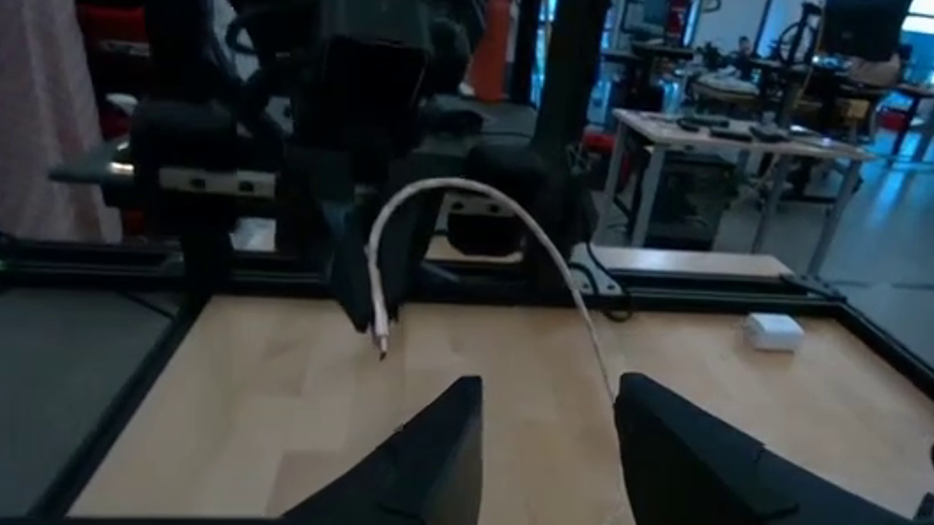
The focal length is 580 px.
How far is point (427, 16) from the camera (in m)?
0.25
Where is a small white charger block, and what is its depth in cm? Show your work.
Location: (773, 333)
Opposite edges: (745, 330), (801, 334)
Span in pixels = √((801 - 745)² + (334 - 330)²) = 56 px
Physical span ≈ 5.6 cm
Distance from the camera = focal length · physical span / span in pixels = 580 · 5.6 / 56 = 58.0 cm
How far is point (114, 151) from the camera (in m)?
0.89
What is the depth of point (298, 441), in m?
0.42
